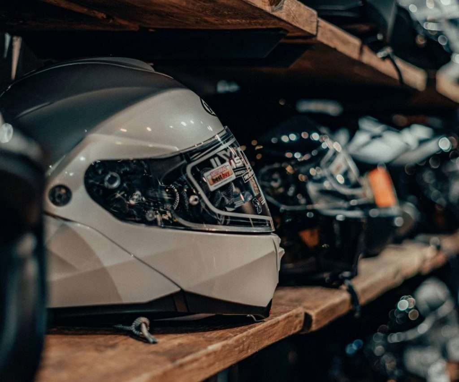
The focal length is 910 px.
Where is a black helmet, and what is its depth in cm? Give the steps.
Location: (313, 201)
Edges: (289, 120), (336, 282)
Span in pixels = √((336 − 289)² + (282 − 120)²) = 169 px
Actual span ≈ 26.0 cm
Depth = focal length × actual span ÷ span in pixels = 910 × 26.0 ÷ 169 = 140.0 cm
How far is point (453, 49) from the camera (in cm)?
197.0
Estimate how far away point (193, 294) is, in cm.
105.3
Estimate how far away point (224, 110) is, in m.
1.383
